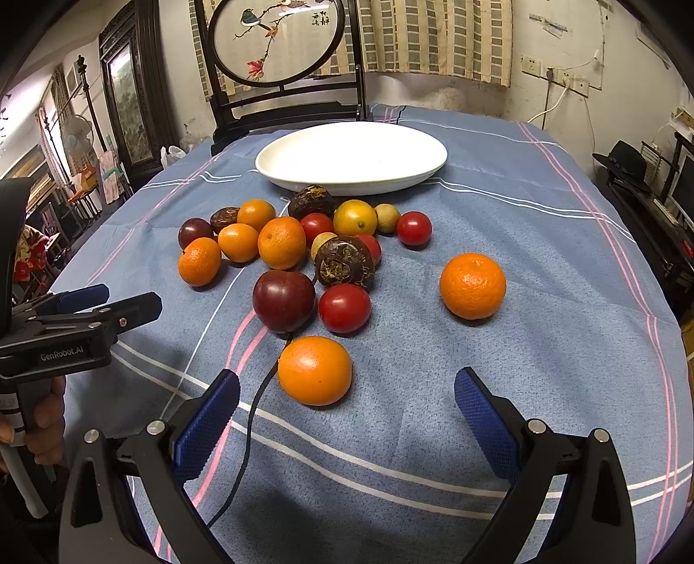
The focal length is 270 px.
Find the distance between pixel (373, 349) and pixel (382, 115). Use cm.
58.7 cm
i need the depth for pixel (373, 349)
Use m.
0.163 m
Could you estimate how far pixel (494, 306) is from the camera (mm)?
150 mm
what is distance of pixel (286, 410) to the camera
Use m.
0.140 m
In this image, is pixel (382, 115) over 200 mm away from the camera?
yes
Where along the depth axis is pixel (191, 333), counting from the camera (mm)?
181 mm
